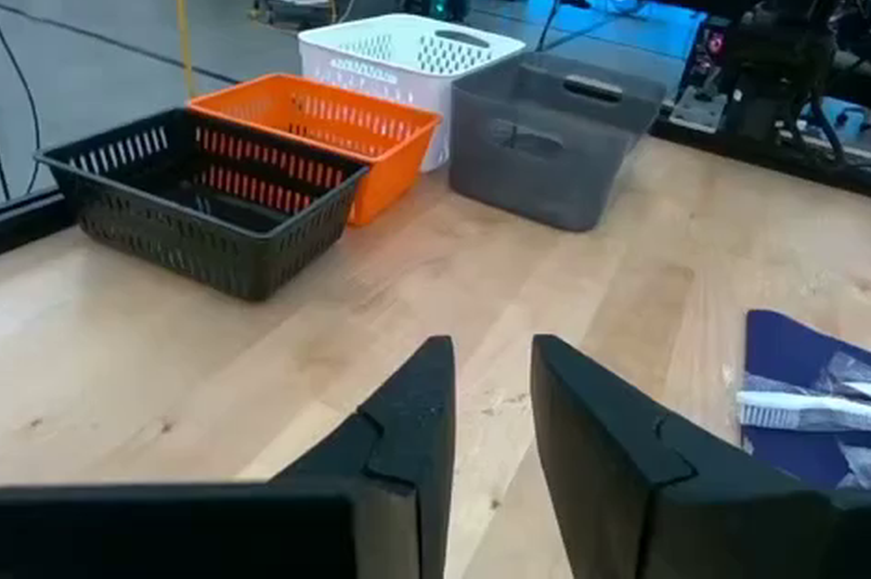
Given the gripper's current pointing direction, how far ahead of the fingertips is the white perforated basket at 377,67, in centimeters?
about 38.1 centimeters

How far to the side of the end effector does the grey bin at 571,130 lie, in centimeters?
right: 8.1 centimeters

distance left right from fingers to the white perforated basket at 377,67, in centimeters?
left: 5.4 centimeters

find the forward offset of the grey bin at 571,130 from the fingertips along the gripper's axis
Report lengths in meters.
about 0.313 meters

